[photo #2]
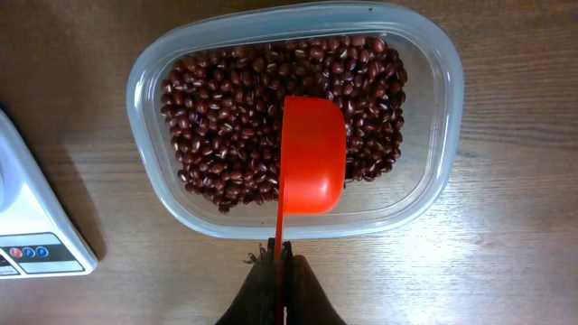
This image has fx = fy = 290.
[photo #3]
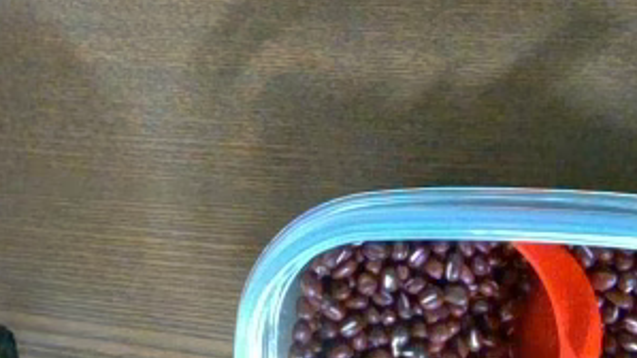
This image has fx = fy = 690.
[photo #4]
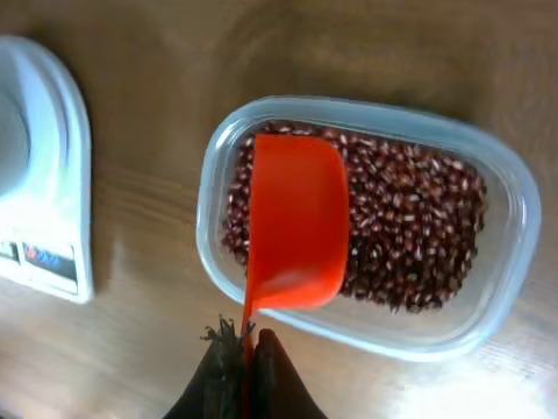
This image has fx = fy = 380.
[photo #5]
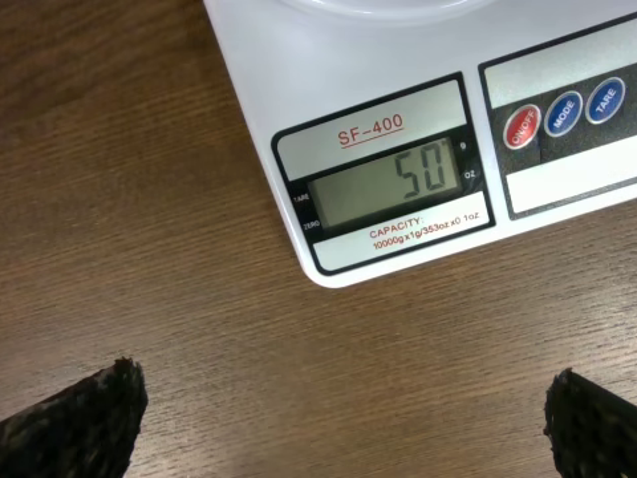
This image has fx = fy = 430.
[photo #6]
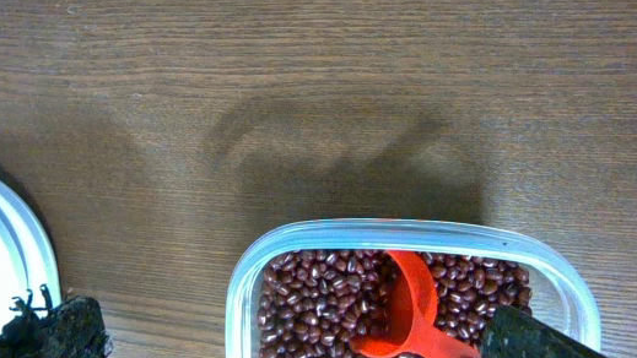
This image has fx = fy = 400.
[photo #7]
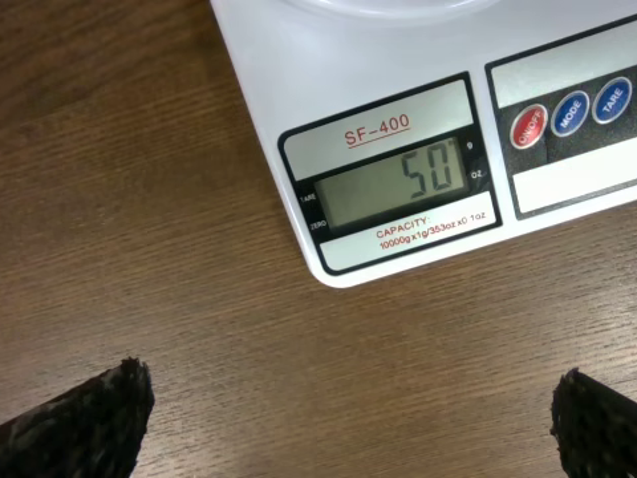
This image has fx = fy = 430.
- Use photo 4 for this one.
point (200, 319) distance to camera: 31.9 centimeters.
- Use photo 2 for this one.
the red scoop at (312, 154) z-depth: 12.1 centimeters.
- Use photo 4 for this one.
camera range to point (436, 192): 20.8 centimeters.
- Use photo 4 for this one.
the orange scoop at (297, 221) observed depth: 9.9 centimeters.
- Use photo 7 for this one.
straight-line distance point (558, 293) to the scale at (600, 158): 5.9 centimeters.
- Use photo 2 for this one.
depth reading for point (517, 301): 28.2 centimeters.
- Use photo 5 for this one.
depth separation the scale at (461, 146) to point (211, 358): 4.8 centimeters.
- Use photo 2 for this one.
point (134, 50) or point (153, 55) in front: Point (153, 55).
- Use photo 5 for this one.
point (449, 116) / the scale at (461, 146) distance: 1.1 centimeters.
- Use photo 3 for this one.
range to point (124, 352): 28.6 centimeters.
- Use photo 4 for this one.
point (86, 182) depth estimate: 30.9 centimeters.
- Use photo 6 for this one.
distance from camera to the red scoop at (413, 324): 18.7 centimeters.
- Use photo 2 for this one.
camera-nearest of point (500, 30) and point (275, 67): Point (275, 67).
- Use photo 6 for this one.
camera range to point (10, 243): 23.4 centimeters.
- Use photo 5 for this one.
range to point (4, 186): 18.9 centimeters.
